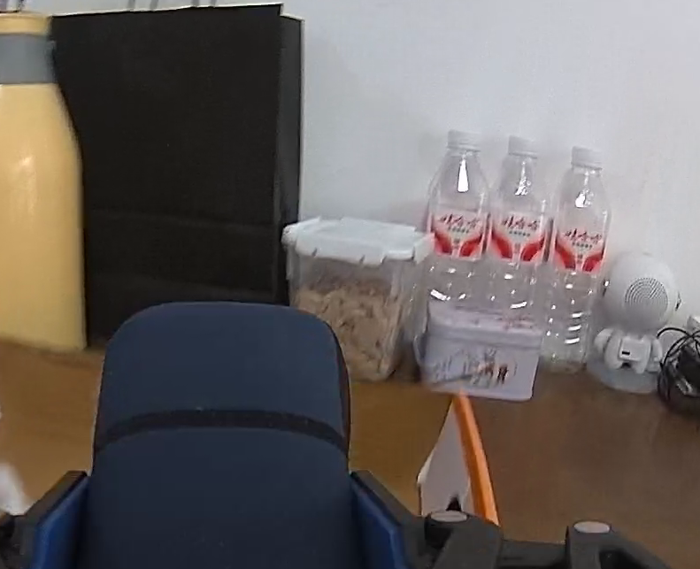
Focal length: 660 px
Q1. How far away does point (363, 78) sit from the point where this was shot?
(A) 37.5 centimetres (B) 66.3 centimetres
A1. B

Q2. Which one's further back, point (663, 400) or point (624, 485)?
(A) point (624, 485) (B) point (663, 400)
A2. B

Q3. At what distance from the camera does point (619, 199) appear?
(A) 135.9 centimetres (B) 572.9 centimetres (C) 279.1 centimetres (D) 66.2 centimetres
A3. D

